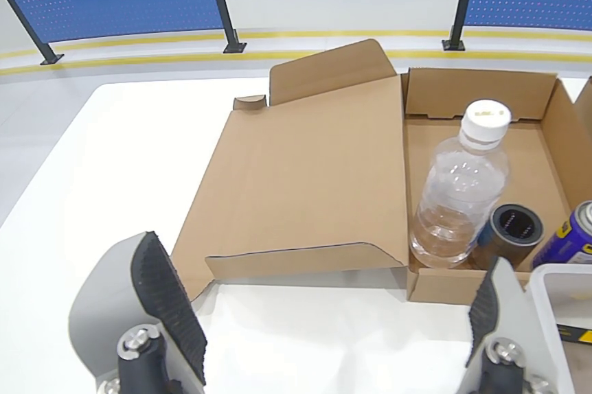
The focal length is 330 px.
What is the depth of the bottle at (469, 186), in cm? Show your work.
Actual span ≈ 6.0 cm
Edge pixels: (428, 173), (500, 196)
Apparent span = √((500 − 428)² + (196 − 173)²) = 76 px
Depth = focal length × actual span / apparent span = 330 × 6.0 / 76 = 26.1 cm
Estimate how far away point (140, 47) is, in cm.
226.6
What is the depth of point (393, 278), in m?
0.360
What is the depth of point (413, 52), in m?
2.082
